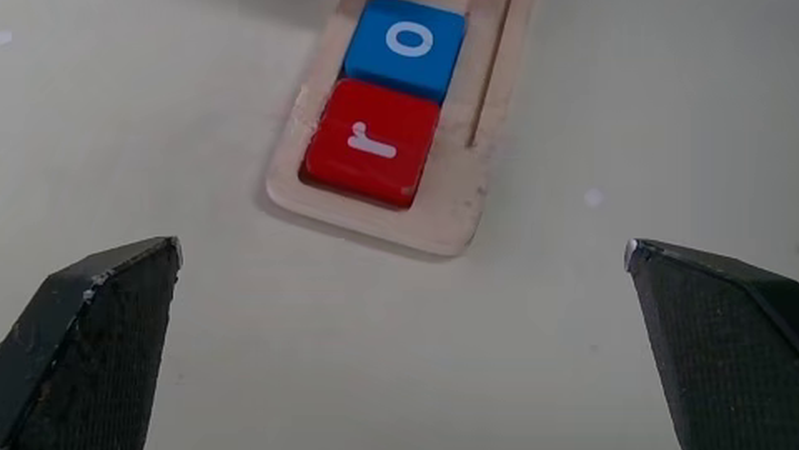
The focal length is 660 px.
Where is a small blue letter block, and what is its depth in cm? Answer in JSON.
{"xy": [405, 45], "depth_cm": 19.5}
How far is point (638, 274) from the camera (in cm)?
10.0
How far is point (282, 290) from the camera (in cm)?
17.0
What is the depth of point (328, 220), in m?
0.18
